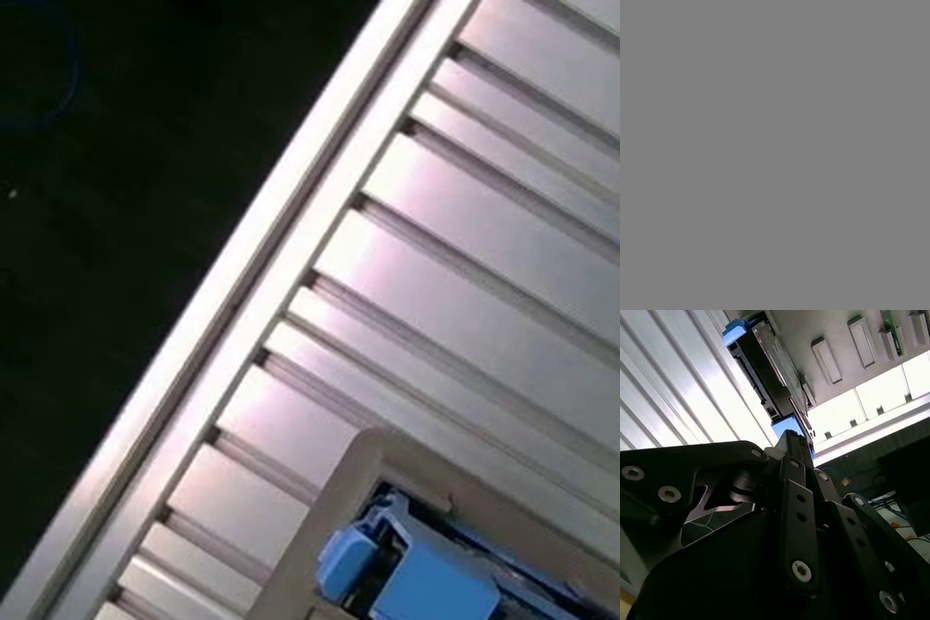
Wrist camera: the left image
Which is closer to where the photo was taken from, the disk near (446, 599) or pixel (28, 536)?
disk near (446, 599)
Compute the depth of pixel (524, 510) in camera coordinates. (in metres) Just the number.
0.353
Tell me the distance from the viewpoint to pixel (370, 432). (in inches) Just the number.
14.2
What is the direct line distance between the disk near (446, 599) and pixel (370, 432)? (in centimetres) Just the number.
15.8
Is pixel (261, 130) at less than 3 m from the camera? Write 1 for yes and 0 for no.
1
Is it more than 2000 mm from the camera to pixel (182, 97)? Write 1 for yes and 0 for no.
0
